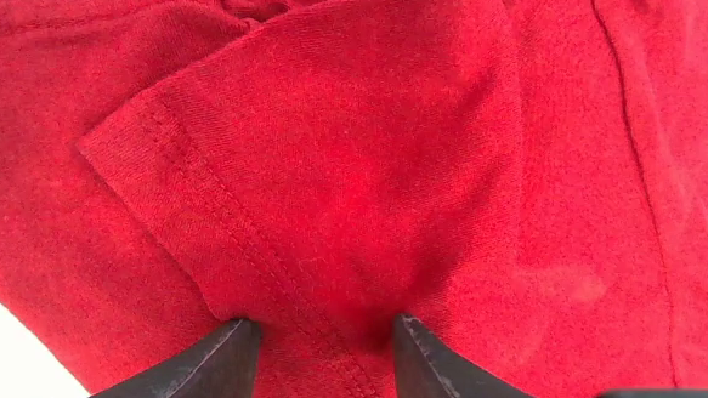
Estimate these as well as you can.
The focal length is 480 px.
Operator: Is the closest approach of the TCP's axis to the t-shirt at (358, 153) within 2 cm? Write 1 for yes and 0 for no.
Robot: 0
Operator: How far must you still advance to be level with the t-shirt at (358, 153)?
Robot: 3.3 cm
